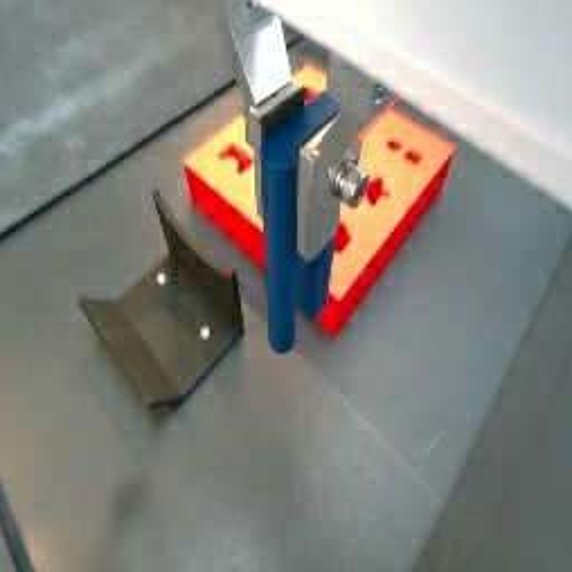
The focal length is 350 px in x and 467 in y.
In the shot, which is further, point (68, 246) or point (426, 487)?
point (68, 246)

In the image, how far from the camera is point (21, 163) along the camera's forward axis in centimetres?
43.1

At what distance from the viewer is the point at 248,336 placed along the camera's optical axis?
35.7cm

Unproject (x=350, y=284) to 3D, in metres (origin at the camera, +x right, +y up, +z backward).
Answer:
(0.059, 0.001, -0.324)

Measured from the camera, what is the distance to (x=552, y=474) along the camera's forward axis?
0.243 meters

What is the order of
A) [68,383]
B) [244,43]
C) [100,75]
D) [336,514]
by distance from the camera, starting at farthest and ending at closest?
[100,75]
[68,383]
[336,514]
[244,43]

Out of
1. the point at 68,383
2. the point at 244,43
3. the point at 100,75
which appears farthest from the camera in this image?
the point at 100,75

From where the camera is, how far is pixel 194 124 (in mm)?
529

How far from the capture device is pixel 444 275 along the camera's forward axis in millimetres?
393

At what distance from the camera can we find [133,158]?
493mm

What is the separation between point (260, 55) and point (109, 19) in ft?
1.616

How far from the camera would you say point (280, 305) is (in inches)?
6.85

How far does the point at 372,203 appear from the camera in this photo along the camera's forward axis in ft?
1.230

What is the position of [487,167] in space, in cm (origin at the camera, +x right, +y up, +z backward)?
(27.4, 12.1, -47.9)

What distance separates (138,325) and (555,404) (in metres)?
0.373

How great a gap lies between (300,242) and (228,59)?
521 mm

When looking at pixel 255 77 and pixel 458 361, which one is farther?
pixel 458 361

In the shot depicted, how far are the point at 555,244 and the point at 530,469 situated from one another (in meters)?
0.251

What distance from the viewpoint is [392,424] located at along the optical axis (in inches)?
12.38

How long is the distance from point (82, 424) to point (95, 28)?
0.407 m

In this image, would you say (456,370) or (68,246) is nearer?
(456,370)

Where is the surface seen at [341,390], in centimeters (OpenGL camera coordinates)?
(5.2, -7.3, -32.9)

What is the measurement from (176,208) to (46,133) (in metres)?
0.187
